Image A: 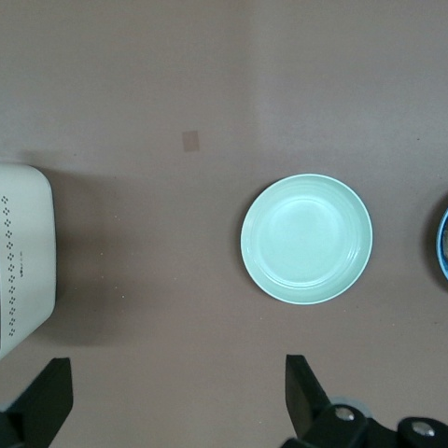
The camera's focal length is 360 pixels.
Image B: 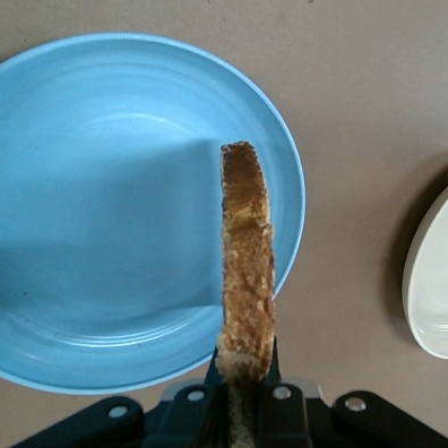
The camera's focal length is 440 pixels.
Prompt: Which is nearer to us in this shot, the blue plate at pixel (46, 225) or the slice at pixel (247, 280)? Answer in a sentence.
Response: The slice is closer.

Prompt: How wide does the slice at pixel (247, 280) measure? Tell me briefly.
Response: Close to 14 mm.

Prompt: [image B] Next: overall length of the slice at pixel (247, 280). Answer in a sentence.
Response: I'd put the slice at pixel (247, 280) at 74 mm.

